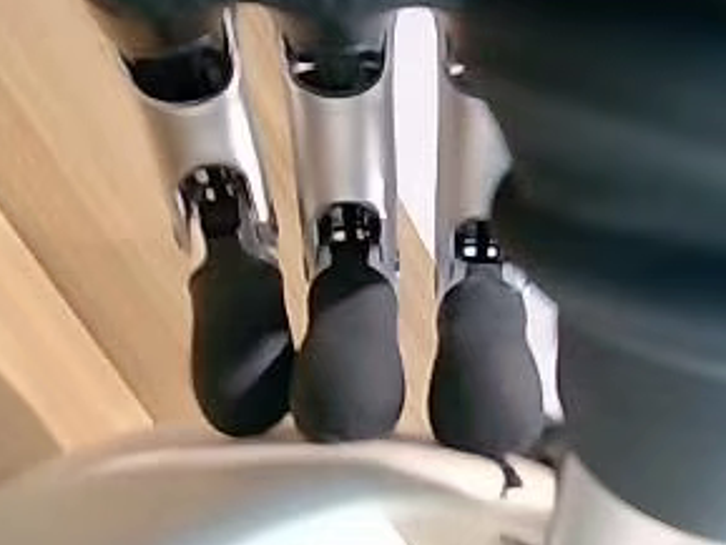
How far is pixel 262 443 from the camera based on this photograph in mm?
118

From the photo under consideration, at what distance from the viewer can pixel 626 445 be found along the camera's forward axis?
5.3cm

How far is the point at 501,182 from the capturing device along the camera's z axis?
0.058m

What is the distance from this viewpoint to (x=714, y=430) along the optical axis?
4.9 cm

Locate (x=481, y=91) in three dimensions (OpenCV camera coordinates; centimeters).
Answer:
(0.9, -1.3, 5.9)

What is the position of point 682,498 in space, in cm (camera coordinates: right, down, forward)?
(2.3, 1.6, 5.2)

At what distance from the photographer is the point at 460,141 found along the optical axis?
13.0cm

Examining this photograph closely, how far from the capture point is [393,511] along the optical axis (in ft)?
0.305

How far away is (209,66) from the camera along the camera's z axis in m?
0.116

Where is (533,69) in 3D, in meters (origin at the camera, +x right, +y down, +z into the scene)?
(0.012, -0.013, 0.052)

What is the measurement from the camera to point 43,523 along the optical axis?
0.104 metres

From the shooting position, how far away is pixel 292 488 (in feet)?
0.310

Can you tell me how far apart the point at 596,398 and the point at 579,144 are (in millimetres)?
18

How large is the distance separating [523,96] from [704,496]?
31mm
